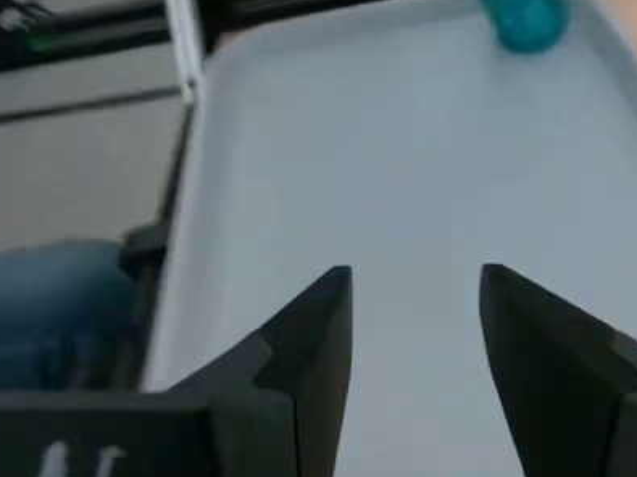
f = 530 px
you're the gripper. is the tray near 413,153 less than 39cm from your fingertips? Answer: yes
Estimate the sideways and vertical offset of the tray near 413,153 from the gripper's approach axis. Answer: right: 2.7cm, down: 5.3cm
